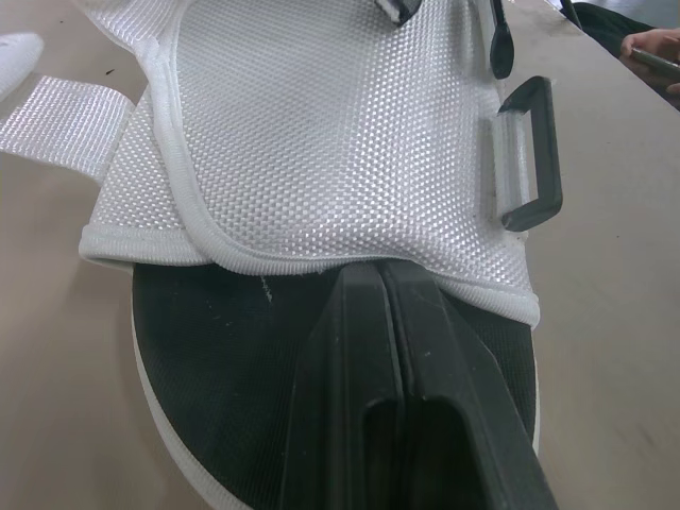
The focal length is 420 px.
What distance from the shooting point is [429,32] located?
11.8 cm

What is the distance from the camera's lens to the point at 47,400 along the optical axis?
0.106 meters

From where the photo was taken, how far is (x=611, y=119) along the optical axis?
0.197m

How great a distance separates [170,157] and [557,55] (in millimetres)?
237

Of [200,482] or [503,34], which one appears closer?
[200,482]

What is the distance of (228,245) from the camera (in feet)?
0.315

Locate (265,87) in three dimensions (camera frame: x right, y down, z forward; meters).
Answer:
(-0.021, -0.046, 0.115)

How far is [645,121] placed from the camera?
195 mm

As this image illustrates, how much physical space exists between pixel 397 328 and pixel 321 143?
0.057 m

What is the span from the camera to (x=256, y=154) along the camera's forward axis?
0.344ft

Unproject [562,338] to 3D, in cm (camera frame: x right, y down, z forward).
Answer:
(6.2, 2.4, 11.7)

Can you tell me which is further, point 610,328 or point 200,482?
point 610,328

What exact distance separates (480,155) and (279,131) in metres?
0.053

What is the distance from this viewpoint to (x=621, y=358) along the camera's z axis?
0.114 metres

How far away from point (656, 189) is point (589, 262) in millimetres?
56

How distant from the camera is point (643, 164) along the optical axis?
0.567ft

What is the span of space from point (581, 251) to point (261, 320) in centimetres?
11.0

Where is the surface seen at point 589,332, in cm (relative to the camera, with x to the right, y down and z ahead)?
(7.1, 2.2, 11.9)

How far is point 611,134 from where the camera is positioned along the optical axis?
0.188 metres

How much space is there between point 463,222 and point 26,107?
117 millimetres
